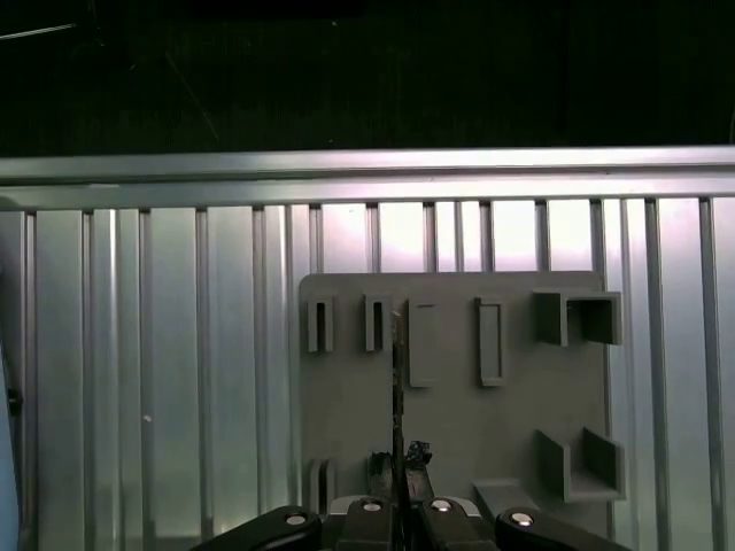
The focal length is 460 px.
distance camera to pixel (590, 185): 12.6 inches
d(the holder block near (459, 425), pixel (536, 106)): 42.0 inches
